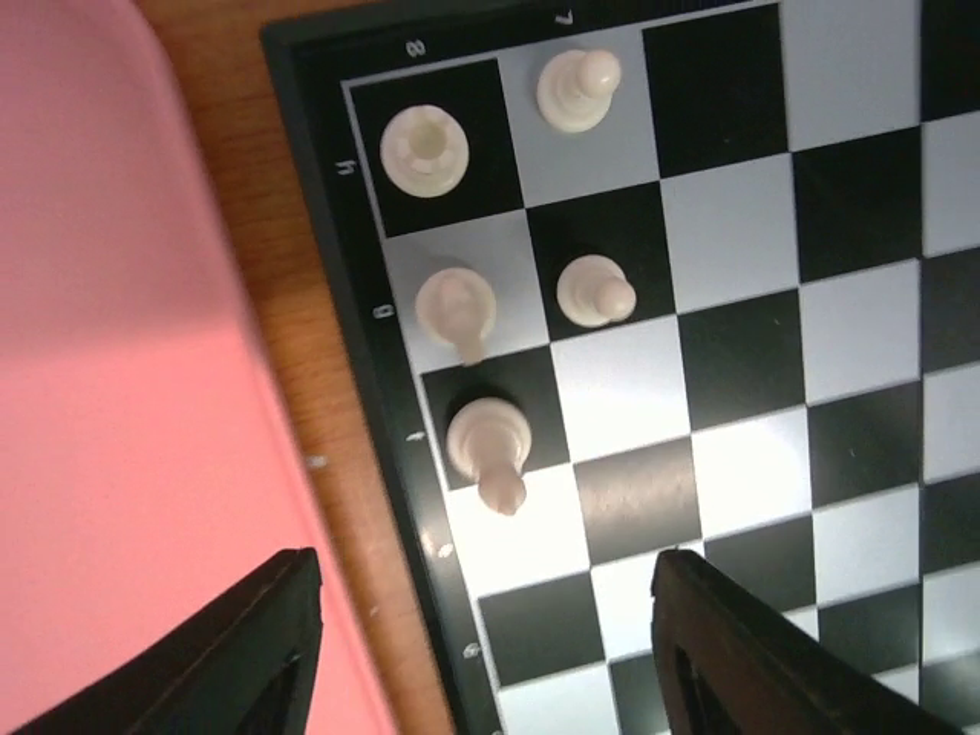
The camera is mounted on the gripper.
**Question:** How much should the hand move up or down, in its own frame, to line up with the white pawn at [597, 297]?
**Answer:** 1.4 inches up

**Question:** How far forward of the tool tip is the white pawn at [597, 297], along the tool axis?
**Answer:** 1.6 inches

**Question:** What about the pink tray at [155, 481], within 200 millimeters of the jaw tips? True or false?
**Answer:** true

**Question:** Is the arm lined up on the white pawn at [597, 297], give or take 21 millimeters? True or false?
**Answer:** false

